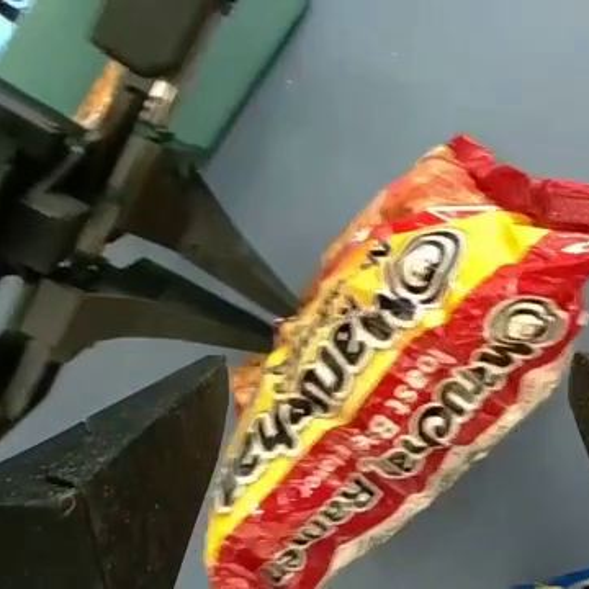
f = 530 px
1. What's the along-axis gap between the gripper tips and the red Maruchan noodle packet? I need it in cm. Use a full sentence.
The along-axis distance from the fingertips to the red Maruchan noodle packet works out to 2.0 cm.
